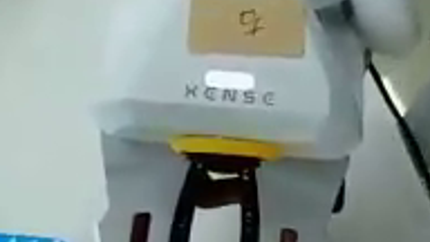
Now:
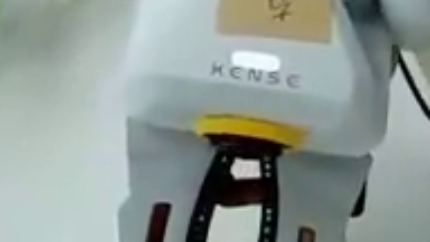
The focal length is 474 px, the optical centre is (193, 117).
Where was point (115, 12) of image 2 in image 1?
out of view
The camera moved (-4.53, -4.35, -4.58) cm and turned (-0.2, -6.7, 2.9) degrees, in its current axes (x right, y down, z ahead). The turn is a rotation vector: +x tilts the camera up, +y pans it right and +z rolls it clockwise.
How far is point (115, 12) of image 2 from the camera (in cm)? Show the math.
Match in image 1: out of view, so can't triangulate
Estimated depth ≈ 69.5 cm
